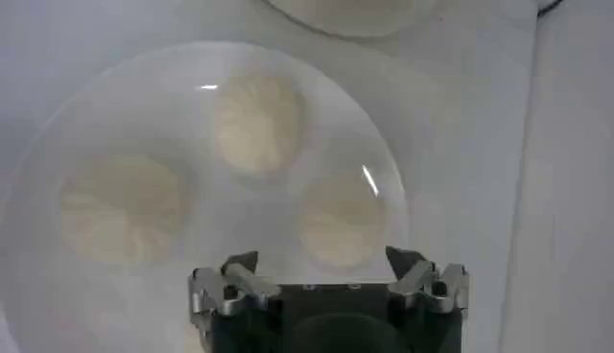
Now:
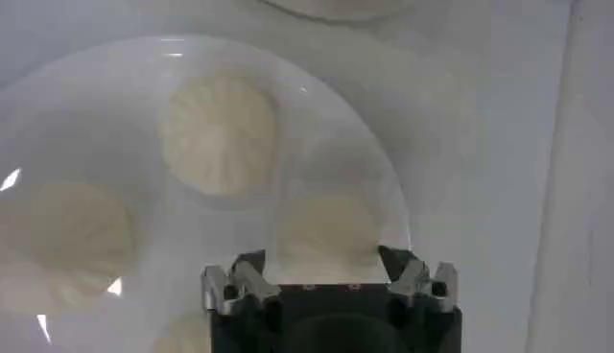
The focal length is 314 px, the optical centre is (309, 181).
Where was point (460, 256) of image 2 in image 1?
[448, 237]
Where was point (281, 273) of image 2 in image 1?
[302, 243]
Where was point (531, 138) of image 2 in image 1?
[506, 142]
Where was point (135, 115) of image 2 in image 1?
[188, 105]
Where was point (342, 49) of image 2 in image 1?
[354, 60]
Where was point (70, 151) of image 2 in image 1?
[134, 132]
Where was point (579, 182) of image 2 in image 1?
[544, 180]
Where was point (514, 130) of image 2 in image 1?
[492, 135]
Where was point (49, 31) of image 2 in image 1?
[120, 33]
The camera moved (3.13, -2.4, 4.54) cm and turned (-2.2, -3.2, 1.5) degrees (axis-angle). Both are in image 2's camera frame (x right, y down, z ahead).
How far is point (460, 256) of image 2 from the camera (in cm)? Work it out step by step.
Same point in image 1: (448, 237)
Lens distortion: small
Without the rotation = (448, 237) rotated by (2.2, 3.2, -1.5) degrees = (470, 222)
Shift in y = 222 - 256 = -34 px
Pixels from centre = 222 - 181 = 41 px
Depth = (focal length * move down - pixels from centre * move ahead) / shift = (314 * (-2.4) - 41 * 4.54) / (-34) = (-753.6 - 186.14) / (-34) = -939.74 / (-34) = 27.6 cm
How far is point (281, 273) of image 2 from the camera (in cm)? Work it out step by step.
Same point in image 1: (302, 243)
Lens distortion: small
Without the rotation = (302, 243) rotated by (2.2, 3.2, -1.5) degrees = (321, 231)
Shift in y = 231 - 273 = -42 px
Pixels from centre = 231 - 181 = 50 px
Depth = (focal length * move down - pixels from centre * move ahead) / shift = (314 * (-2.4) - 50 * 4.54) / (-42) = (-753.6 - 227) / (-42) = -980.6 / (-42) = 23.3 cm
